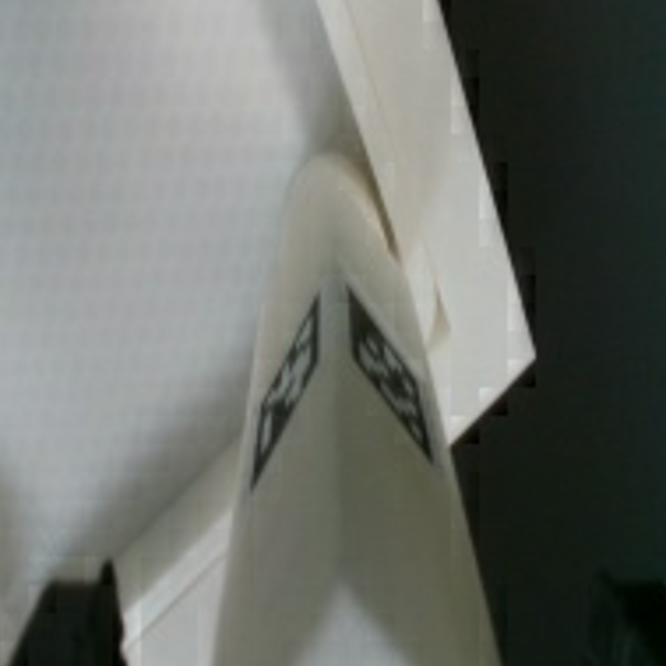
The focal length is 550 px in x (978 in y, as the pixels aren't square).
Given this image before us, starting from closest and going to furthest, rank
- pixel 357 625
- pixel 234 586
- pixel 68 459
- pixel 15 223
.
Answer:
1. pixel 357 625
2. pixel 234 586
3. pixel 15 223
4. pixel 68 459

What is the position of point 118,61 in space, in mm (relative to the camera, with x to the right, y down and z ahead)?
(-68, -48, 174)

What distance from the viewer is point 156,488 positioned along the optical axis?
21.1cm

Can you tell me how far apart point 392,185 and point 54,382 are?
0.417ft

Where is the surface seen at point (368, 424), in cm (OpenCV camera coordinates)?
(0.6, 0.8, 8.9)

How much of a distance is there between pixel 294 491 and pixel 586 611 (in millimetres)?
204

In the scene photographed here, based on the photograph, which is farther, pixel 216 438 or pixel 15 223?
pixel 216 438

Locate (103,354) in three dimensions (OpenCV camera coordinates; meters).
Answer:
(-0.082, 0.004, 0.197)

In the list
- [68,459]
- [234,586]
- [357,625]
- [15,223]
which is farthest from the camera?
[68,459]

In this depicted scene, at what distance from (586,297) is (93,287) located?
6.98 inches

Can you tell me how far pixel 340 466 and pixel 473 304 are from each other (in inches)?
4.32

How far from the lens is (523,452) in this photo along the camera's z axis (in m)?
0.222

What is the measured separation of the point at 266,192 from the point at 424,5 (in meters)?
0.064

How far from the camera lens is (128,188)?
184 millimetres

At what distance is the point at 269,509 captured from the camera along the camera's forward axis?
3.48 inches

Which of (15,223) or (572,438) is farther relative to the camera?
(572,438)

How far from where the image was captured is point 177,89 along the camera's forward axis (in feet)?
0.584

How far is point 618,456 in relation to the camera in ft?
0.742

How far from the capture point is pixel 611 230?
20.3 cm

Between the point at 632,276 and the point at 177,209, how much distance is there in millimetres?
164

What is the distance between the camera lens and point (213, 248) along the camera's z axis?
7.53 inches

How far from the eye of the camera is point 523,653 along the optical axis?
246 millimetres

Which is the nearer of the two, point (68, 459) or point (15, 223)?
point (15, 223)
